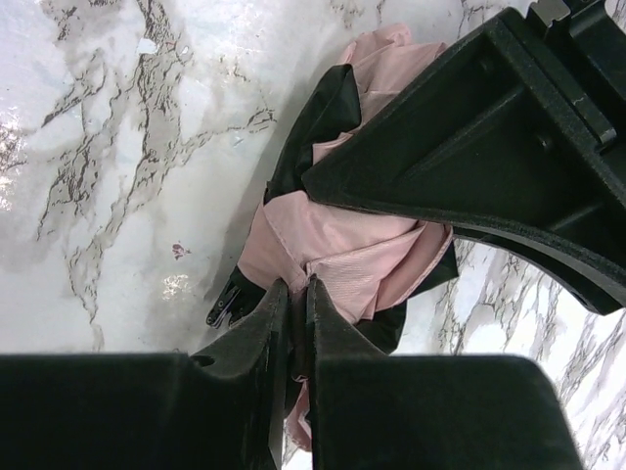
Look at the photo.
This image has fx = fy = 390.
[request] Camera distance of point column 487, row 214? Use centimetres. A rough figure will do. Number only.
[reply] 12
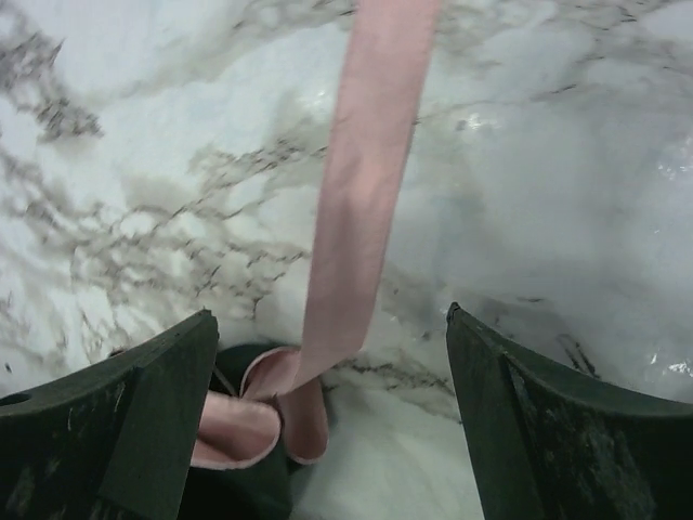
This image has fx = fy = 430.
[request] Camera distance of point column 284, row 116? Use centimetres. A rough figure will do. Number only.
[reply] 18
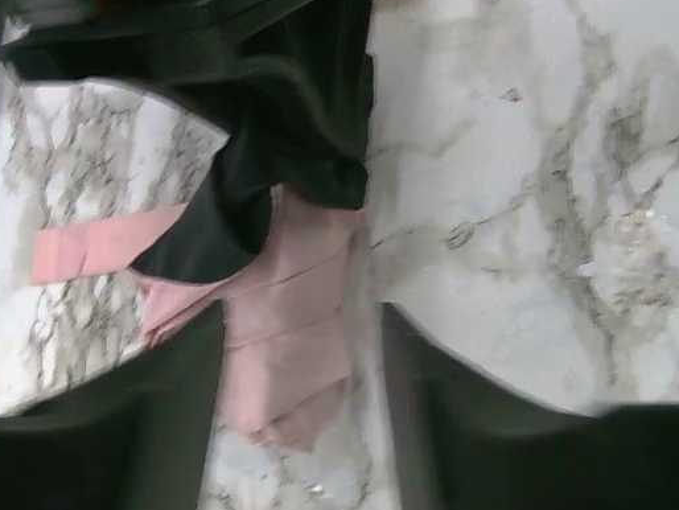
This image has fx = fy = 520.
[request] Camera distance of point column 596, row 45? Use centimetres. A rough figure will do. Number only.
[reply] 23
